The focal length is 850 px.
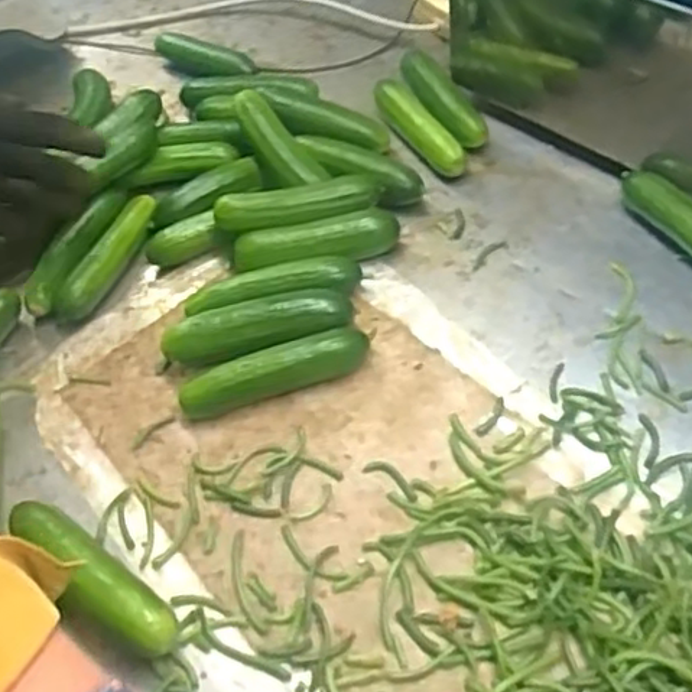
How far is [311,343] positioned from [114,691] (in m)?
0.232

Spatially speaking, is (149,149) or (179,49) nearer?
(149,149)

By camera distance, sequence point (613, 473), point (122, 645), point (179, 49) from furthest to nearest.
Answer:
1. point (179, 49)
2. point (613, 473)
3. point (122, 645)

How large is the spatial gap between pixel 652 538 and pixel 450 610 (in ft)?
0.367

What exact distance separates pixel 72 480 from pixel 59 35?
498 mm

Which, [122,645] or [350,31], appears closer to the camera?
[122,645]

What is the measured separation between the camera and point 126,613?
44.3cm

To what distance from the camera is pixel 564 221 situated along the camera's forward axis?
618 mm

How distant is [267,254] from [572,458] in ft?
0.792

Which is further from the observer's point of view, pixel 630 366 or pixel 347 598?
pixel 630 366

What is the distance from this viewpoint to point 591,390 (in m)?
0.528

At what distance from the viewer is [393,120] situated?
67.2 cm

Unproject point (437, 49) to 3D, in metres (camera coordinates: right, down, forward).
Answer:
(0.083, -0.273, 0.756)

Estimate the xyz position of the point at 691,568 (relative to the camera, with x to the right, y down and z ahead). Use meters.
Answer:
(0.173, 0.109, 0.451)

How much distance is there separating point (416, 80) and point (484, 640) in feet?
1.405

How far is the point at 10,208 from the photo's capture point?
55.2 centimetres

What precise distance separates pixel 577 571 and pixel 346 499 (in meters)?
0.130

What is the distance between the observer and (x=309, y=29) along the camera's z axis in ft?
2.634

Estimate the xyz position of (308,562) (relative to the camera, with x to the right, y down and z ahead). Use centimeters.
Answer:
(-2.1, 11.5, 47.9)

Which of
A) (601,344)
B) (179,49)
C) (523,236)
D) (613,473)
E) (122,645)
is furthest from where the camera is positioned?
(179,49)

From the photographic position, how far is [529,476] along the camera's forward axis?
0.496 metres

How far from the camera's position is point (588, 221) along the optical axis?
61.4 cm

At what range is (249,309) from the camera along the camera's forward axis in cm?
55.6
